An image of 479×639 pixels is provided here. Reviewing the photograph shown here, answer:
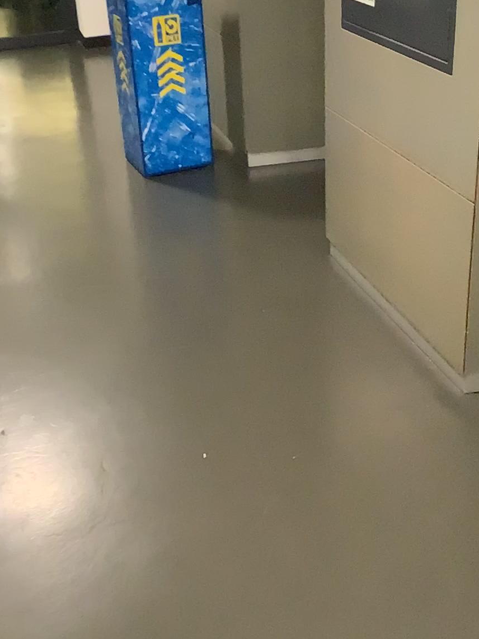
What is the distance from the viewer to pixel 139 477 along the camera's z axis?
2.28 meters

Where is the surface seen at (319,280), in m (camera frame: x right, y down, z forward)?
(0.29, -0.14, 3.21)

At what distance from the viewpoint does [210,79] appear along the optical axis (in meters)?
4.51

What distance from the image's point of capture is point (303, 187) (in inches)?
162

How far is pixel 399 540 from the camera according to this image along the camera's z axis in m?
2.03

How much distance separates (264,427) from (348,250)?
3.29 feet

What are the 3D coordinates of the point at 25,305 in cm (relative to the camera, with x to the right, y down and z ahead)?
(-76, -5, 315)

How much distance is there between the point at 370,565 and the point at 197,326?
1188 mm

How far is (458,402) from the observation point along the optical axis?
98.1 inches

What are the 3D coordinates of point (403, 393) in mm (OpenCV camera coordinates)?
(462, 209, 2542)

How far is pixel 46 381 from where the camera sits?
2.70 metres

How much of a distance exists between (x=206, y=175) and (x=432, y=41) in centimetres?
210

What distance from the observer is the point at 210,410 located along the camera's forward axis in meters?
2.52

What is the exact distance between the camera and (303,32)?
4.00 metres

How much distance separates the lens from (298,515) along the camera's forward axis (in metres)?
2.12
